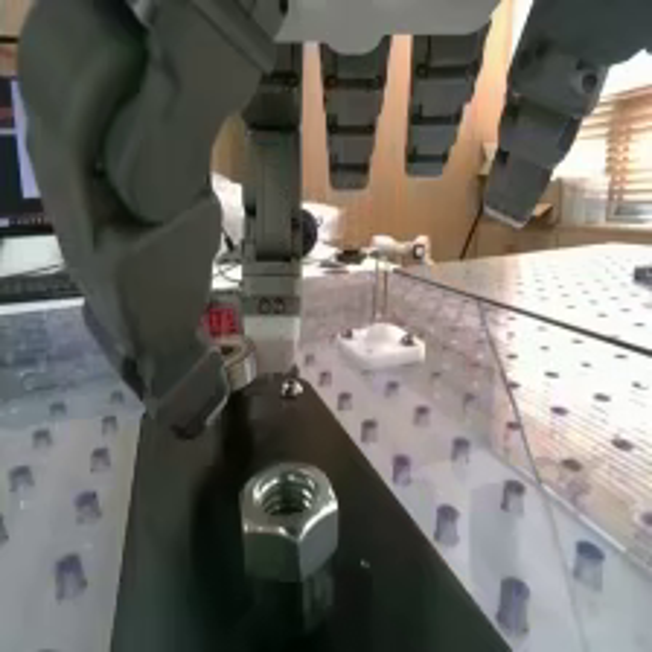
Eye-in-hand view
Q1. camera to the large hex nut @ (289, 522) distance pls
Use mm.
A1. 72

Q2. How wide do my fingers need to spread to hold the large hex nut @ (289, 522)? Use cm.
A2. 1.7

